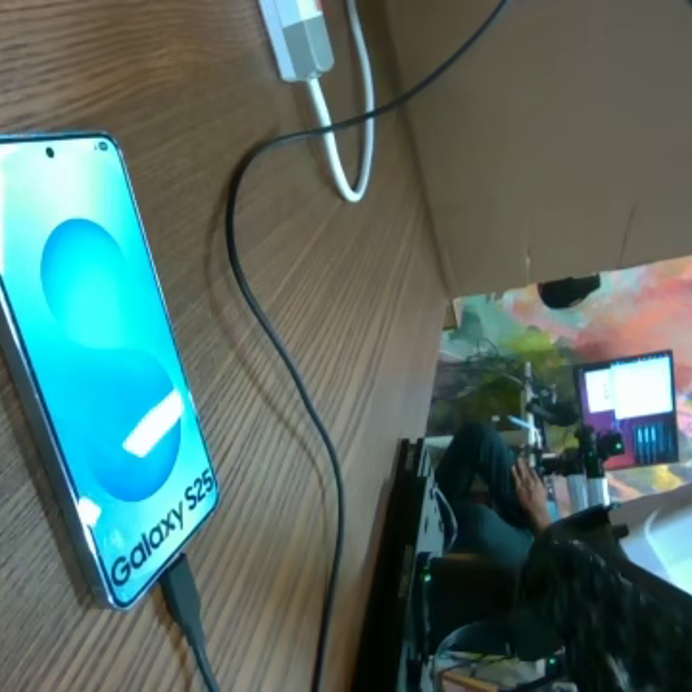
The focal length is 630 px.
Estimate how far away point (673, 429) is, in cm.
227.2
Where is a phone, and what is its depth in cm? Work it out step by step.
Position in the image: (39, 185)
Endpoints: (21, 135), (165, 565)
Apparent size = sqrt((165 - 21)**2 + (565 - 135)**2) = 453 px
Actual size ~ 14.3 cm
Depth = focal length * actual size / apparent size = 630 * 14.3 / 453 = 19.9 cm
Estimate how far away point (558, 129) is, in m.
0.741
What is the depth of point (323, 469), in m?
0.374
